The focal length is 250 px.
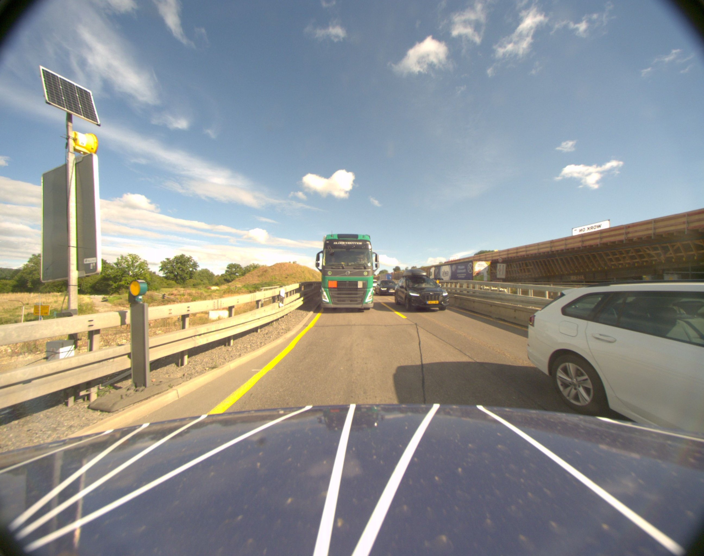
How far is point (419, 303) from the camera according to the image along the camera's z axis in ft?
36.7

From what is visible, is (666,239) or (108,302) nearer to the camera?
(666,239)

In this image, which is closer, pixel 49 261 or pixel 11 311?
pixel 49 261

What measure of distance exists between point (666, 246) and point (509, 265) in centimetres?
2119

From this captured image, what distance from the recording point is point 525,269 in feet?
120

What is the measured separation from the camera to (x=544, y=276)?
32228 millimetres

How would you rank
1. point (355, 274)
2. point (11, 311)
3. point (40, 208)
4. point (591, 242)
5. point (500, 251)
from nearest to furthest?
1. point (40, 208)
2. point (355, 274)
3. point (591, 242)
4. point (500, 251)
5. point (11, 311)

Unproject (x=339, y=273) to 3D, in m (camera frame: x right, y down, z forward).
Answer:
(-0.61, -0.34, 11.00)

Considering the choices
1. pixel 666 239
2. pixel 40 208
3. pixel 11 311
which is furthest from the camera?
pixel 11 311

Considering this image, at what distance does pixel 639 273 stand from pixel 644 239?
4.54 metres

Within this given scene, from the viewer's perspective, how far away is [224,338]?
16.3ft

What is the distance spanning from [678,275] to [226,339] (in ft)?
106

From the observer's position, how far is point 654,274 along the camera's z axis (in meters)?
20.7

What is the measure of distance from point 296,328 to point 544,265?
3801 cm

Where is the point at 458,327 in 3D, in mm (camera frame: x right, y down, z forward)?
(3610, 1597, 8482)

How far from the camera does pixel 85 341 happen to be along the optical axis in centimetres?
296

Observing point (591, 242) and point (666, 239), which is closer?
point (666, 239)

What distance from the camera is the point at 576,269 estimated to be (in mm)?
27569

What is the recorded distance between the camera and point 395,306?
1457cm

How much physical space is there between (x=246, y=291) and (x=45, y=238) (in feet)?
254

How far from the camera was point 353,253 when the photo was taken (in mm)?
11444

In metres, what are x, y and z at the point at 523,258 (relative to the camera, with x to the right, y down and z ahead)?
(22.55, -3.00, 32.82)

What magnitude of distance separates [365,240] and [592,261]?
29.4 metres
